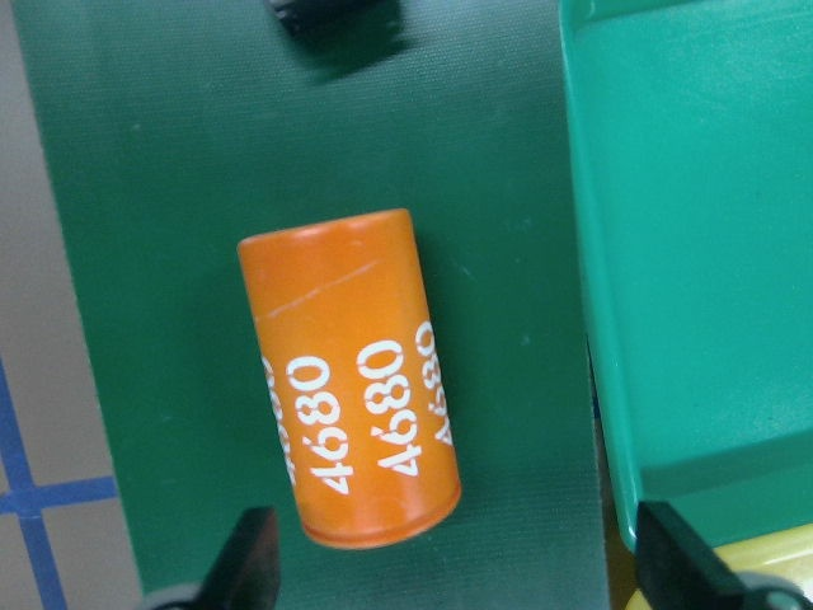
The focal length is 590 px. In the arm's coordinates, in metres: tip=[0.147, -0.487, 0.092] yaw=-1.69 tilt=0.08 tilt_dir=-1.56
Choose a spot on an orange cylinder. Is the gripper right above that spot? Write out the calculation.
Orange cylinder: pixel (337, 299)
Where the gripper would land: (441, 483)
Gap right in the image ≈ -0.028 m
Gap up in the image ≈ 0.062 m
Image right, in the arm's axes = (cos(yaw), sin(yaw)) = (cos(-1.69), sin(-1.69)) = (-0.119, -0.993)
Image up, in the arm's axes = (-sin(yaw), cos(yaw)) = (0.993, -0.119)
Move = gap right · image right + gap up · image up = -0.028 · (-0.119, -0.993) + 0.062 · (0.993, -0.119) = (0.065, 0.020) m
Goal = tip + move = (0.147, -0.487) + (0.065, 0.020) = (0.212, -0.467) m
Distance to move = √(0.065² + 0.020²) = 0.068 m
Lined up (within 0.02 m)? 0.068 ≥ 0.02, so no
